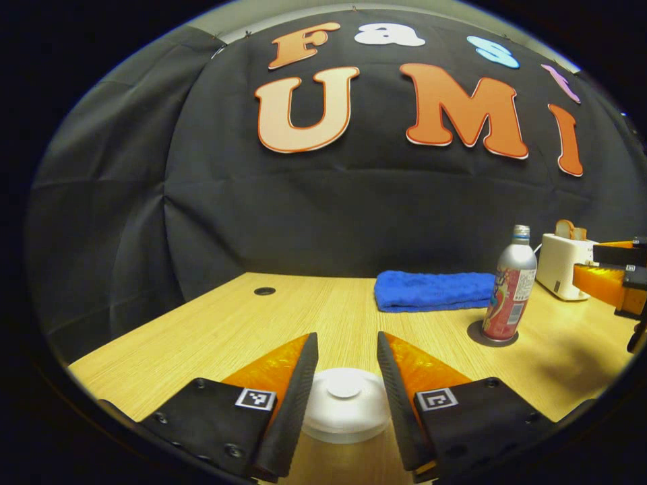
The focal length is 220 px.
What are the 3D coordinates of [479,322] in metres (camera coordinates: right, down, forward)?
(0.277, 0.166, 0.287)

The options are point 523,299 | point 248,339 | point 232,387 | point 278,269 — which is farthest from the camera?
point 278,269

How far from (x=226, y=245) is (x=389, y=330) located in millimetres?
563

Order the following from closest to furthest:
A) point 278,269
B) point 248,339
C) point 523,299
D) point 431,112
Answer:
point 523,299, point 248,339, point 431,112, point 278,269

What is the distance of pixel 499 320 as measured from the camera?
22.1 centimetres

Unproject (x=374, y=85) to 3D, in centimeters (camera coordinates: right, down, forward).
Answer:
(12.2, -48.4, 42.3)

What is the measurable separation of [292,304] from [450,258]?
1.417ft

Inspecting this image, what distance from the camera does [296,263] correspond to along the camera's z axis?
635mm

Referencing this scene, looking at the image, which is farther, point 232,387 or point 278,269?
point 278,269

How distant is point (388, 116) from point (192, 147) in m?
0.616

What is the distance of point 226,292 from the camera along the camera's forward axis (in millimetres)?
528

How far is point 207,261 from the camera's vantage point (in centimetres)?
66.1

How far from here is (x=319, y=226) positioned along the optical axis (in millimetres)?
584

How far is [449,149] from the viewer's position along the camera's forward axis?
42.8 centimetres

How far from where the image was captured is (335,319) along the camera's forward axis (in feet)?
1.251

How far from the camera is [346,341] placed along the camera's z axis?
0.999 ft

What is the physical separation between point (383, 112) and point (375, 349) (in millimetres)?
592

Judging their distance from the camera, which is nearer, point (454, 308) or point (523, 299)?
point (523, 299)

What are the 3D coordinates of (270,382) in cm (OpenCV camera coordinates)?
(-2.8, 7.6, 8.0)

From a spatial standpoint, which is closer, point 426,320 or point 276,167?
point 426,320

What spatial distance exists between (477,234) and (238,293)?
65.5 centimetres

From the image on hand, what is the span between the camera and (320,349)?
284 mm

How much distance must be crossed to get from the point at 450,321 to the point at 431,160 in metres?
0.426
